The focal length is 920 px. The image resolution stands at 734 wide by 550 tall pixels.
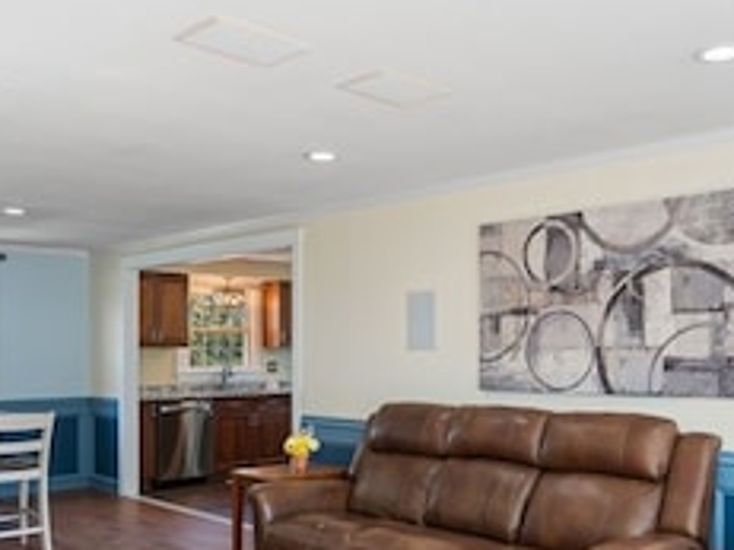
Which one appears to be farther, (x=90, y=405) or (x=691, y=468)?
(x=90, y=405)

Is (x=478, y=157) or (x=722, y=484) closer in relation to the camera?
(x=722, y=484)

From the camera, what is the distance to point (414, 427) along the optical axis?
4.69m

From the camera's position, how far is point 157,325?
331 inches

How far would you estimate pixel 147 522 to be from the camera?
6731 millimetres

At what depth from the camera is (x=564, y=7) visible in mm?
2593

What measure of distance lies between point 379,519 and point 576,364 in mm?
1236

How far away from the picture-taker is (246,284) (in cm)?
1027

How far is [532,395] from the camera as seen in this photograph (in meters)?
4.57

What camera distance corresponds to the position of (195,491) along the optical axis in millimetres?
8114

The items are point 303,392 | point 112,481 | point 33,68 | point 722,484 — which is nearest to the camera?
point 33,68

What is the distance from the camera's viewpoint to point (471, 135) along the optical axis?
402 cm

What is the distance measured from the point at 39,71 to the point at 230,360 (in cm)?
719

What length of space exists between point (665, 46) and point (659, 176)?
1358mm

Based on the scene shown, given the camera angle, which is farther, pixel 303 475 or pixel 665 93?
pixel 303 475

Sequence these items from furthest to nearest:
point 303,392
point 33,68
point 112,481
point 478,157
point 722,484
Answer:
point 112,481 → point 303,392 → point 478,157 → point 722,484 → point 33,68

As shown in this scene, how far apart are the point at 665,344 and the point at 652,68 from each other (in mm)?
1416

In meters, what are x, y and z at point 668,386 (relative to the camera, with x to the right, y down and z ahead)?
(1.35, 0.51, 4.00)

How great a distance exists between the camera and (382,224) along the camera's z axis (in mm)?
5553

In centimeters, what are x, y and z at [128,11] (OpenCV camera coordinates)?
(-65, -71, 265)

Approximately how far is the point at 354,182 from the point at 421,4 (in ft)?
8.31

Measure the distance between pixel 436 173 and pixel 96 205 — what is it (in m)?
2.36

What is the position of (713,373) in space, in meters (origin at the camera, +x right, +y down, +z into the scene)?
(1.48, 0.43, 3.83)
